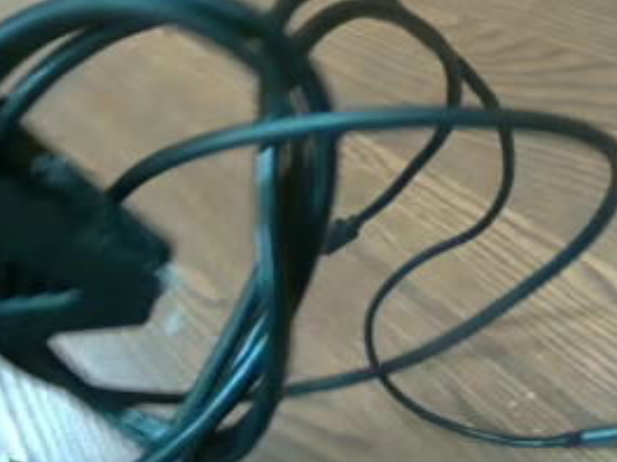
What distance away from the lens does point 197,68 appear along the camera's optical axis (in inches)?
30.35

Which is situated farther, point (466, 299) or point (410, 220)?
point (410, 220)

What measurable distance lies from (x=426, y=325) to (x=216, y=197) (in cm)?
25.3

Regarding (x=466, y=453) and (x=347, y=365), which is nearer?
(x=466, y=453)

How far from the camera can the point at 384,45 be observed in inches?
24.38

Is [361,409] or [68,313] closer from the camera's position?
[68,313]

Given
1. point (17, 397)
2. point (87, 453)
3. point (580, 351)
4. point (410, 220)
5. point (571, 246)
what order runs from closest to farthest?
point (580, 351) → point (571, 246) → point (410, 220) → point (87, 453) → point (17, 397)

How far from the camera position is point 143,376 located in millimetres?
588

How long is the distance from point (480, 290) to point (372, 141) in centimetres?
16.5

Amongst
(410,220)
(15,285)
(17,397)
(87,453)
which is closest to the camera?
(15,285)

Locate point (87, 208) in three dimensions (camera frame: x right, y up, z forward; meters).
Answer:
(-0.041, 0.004, 0.144)

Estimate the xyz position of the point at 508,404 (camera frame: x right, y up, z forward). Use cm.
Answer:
(10.9, -9.5, 40.7)

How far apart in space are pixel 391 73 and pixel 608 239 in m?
0.242

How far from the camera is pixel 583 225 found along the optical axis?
0.435m

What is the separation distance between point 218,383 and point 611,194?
33.3 cm

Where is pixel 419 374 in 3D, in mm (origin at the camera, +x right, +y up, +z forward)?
(67, -85, 449)

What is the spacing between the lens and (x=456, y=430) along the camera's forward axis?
0.415 metres

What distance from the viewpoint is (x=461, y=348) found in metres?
0.440

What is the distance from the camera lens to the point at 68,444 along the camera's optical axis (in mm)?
597

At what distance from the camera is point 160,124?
0.755 meters

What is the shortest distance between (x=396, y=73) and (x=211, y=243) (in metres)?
0.200

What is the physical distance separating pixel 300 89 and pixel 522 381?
1.068ft

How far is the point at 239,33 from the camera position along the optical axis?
128 millimetres
